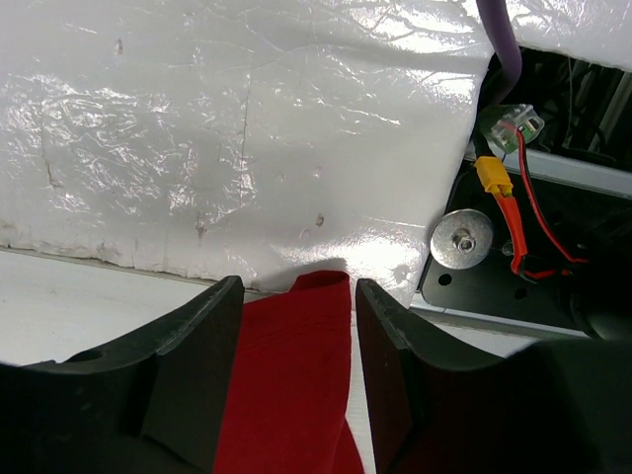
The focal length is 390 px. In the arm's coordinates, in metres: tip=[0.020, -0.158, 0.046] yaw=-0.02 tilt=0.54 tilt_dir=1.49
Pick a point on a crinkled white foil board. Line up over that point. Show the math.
Crinkled white foil board: pixel (267, 142)
Where the gripper would land: (298, 256)
Error right in the picture: about -0.012 m
Error up in the picture: about 0.052 m
Picture right, in the arm's axes = (cos(yaw), sin(yaw)) = (cos(-0.02), sin(-0.02)) = (1.000, -0.020)
Picture up, in the arm's axes = (-sin(yaw), cos(yaw)) = (0.020, 1.000)
Move = error right * picture right + error up * picture up = -0.012 * (1.000, -0.020) + 0.052 * (0.020, 1.000) = (-0.011, 0.052) m
Target = tip + move = (0.020, -0.158) + (-0.011, 0.052) = (0.009, -0.106) m
Length of the move = sqrt((-0.011)^2 + 0.052^2) = 0.053 m
Lined up already (within 0.02 m)? 0.053 >= 0.02, so no
